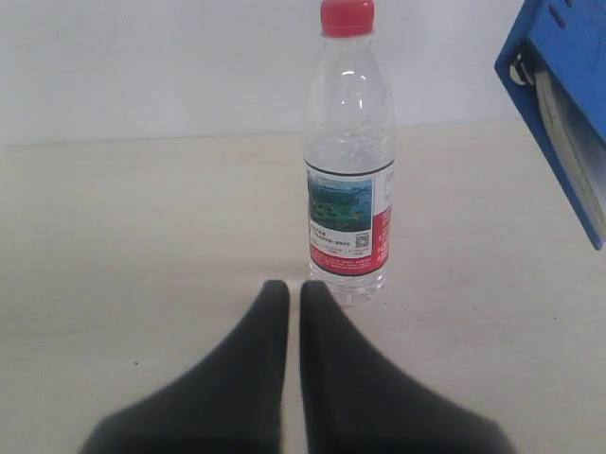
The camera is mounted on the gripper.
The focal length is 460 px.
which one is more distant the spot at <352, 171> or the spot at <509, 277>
spot at <509, 277>

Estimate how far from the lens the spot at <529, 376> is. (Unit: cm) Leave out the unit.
31.9

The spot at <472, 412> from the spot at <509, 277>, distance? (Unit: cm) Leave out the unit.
14.4

